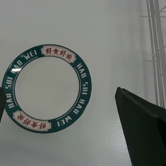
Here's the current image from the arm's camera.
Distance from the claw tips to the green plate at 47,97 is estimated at 23.3 centimeters.
